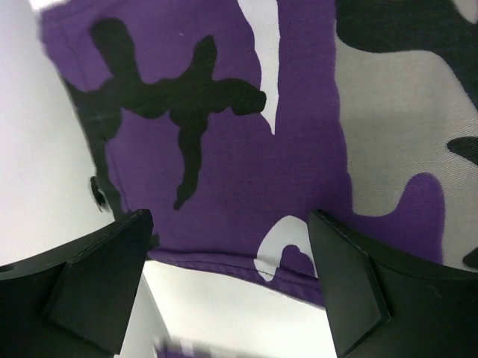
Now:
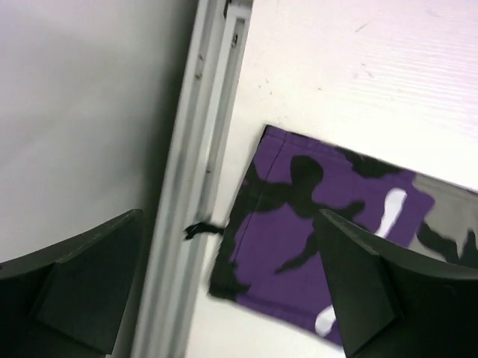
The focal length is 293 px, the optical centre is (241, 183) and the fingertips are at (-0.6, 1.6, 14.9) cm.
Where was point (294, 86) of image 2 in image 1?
out of view
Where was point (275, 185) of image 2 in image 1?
[102, 90]
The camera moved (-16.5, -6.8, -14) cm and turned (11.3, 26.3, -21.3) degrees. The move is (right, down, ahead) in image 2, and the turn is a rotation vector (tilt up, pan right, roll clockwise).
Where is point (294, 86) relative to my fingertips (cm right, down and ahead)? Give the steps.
In image 1: out of view, so can't triangulate
Depth ≈ 26.1 cm
Right of the camera = (x - centre x) * depth / focal length = (294 - 241) * 26.1 / 293 = 4.7 cm
Down from the camera = (y - centre y) * depth / focal length = (86 - 183) * 26.1 / 293 = -8.6 cm
From the fingertips = (right, down, depth) - fingertips = (4.7, -8.6, 26.1) - (-0.6, 1.6, 14.9) = (5.3, -10.2, 11.2) cm
Between the fingers? no
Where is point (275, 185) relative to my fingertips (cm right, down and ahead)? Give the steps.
In image 1: (102, 90)
Lens distortion: small
With the camera's turn undone = (102, 90) rotated by (-11.3, -26.3, 21.3) degrees = (-47, 42)
Disparity in x = -47 - 275 = -322 px
Pixels from centre = -47 - 241 = -288 px
Depth = (focal length * move right - pixels from centre * move ahead) / disparity = (293 * (-16.5) - (-288) * (-14)) / (-322) = (-4834.5 - 4032) / (-322) = -8866.5 / (-322) = 27.5 cm
Right of the camera = (x - centre x) * depth / focal length = (275 - 241) * 27.5 / 293 = 3.2 cm
Down from the camera = (y - centre y) * depth / focal length = (185 - 183) * 27.5 / 293 = 0.2 cm
From the fingertips = (right, down, depth) - fingertips = (3.2, 0.2, 27.5) - (-0.6, 1.6, 14.9) = (3.8, -1.4, 12.6) cm
Between the fingers? no
